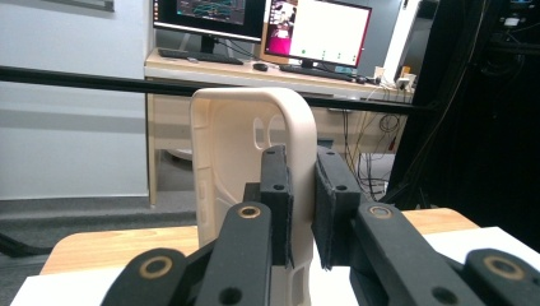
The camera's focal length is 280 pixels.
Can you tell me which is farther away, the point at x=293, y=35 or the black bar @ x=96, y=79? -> the point at x=293, y=35
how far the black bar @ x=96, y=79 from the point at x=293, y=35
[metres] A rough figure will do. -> 1.2 m
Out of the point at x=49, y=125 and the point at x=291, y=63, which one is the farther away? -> the point at x=291, y=63
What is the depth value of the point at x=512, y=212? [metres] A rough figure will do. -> 1.2 m
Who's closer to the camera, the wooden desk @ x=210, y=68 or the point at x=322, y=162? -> the point at x=322, y=162
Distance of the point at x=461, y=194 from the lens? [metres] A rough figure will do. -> 1.5 m
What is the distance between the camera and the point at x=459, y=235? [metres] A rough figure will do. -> 0.5 m
